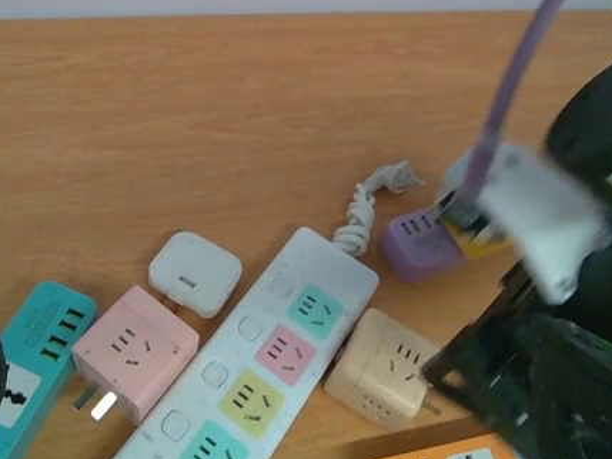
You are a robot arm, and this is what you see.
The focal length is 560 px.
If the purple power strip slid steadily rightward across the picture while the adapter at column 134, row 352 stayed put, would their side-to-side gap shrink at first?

no

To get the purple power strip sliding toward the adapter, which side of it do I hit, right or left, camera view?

right

